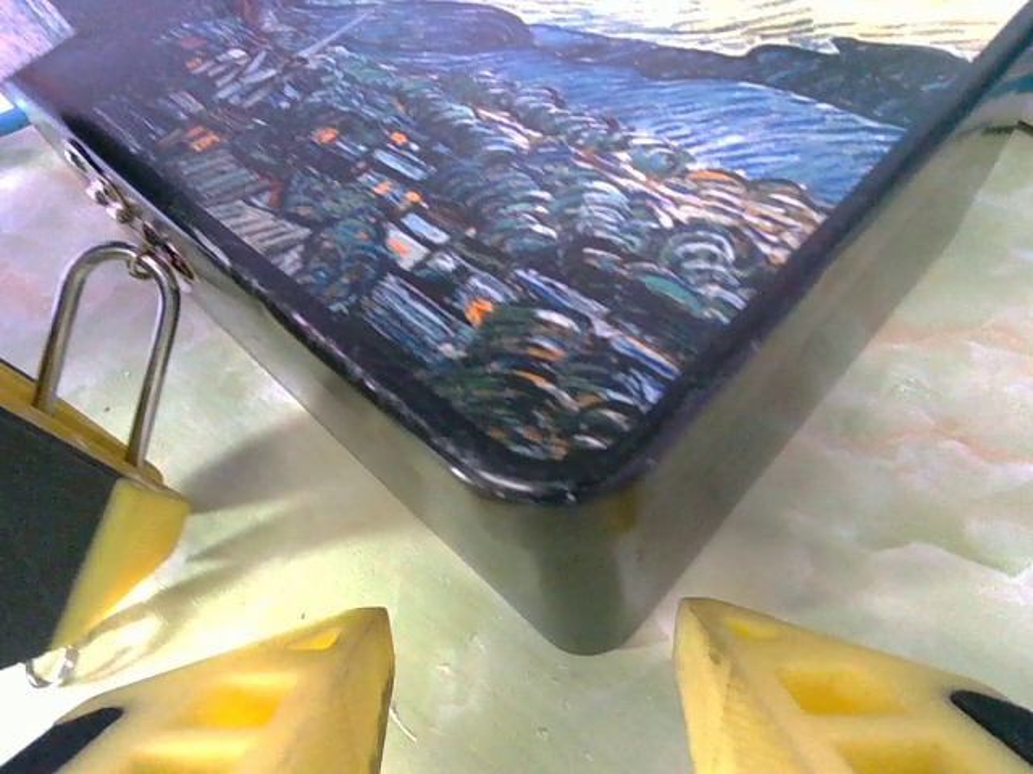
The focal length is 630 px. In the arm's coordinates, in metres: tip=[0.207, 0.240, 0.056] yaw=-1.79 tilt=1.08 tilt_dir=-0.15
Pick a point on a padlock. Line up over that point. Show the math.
Padlock: pixel (91, 520)
Going straight down, the gripper lands at: (565, 695)
Gap right in the picture ≈ -0.082 m
Gap up in the picture ≈ 0.024 m
Picture right, in the arm's axes = (cos(yaw), sin(yaw)) = (cos(-1.79), sin(-1.79)) = (-0.217, -0.976)
Picture up, in the arm's axes = (-sin(yaw), cos(yaw)) = (0.976, -0.217)
Move = gap right · picture right + gap up · picture up = -0.082 · (-0.217, -0.976) + 0.024 · (0.976, -0.217) = (0.041, 0.075) m
New position = tip + move = (0.207, 0.240) + (0.041, 0.075) = (0.248, 0.315) m
Distance to move = √(0.041² + 0.075²) = 0.085 m
Lined up before the move (within 0.02 m)? 0.085 ≥ 0.02, so no
